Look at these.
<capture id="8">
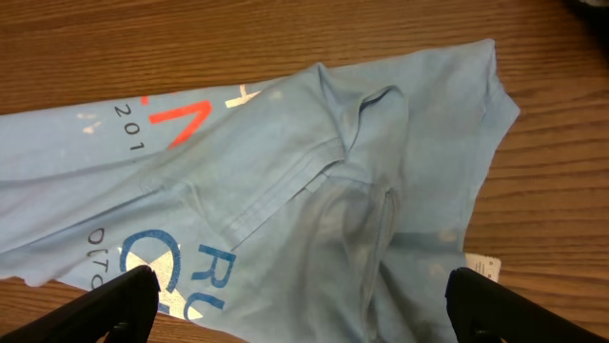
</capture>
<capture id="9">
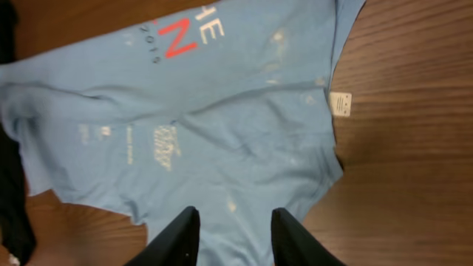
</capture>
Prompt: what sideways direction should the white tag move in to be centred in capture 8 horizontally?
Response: Left

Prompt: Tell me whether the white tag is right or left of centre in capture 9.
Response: Right

